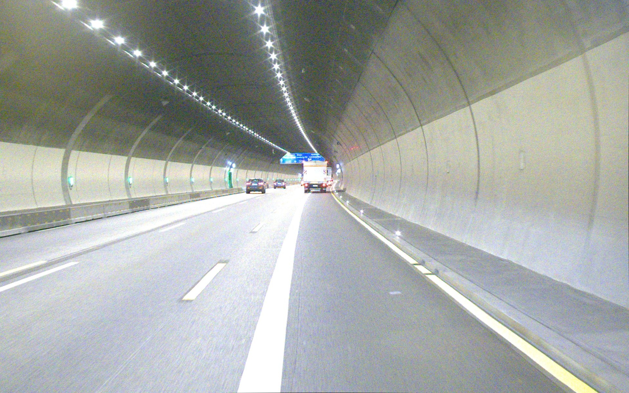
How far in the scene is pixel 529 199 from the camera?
19.1 metres

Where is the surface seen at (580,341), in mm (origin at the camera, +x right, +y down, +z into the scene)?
(2349, 1300, 9834)

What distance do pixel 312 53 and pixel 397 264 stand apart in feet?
103

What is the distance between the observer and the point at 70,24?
135 ft

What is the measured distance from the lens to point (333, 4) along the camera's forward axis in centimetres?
3282

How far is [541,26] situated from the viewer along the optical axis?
16210 mm

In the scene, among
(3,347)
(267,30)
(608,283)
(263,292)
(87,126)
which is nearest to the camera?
(3,347)

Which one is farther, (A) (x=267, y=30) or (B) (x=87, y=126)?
(B) (x=87, y=126)

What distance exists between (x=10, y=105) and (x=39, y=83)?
177 centimetres

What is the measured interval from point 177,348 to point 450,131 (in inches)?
810

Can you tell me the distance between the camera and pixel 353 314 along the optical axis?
12674 millimetres

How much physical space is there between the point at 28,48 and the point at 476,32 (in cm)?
2424

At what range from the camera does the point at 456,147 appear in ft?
95.5

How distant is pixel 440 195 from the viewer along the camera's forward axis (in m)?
32.5

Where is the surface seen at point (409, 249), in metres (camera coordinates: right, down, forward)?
(2.08, 1.21, 23.96)

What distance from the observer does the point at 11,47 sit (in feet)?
128

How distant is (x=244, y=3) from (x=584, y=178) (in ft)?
91.8

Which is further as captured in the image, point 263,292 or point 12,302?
point 263,292

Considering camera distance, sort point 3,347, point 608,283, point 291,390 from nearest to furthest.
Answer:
point 291,390 < point 3,347 < point 608,283

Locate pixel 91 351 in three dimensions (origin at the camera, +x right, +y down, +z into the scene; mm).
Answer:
(-1927, 1382, 9804)

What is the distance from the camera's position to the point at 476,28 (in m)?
20.4

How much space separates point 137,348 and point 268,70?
6001cm

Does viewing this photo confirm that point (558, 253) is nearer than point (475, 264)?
Yes
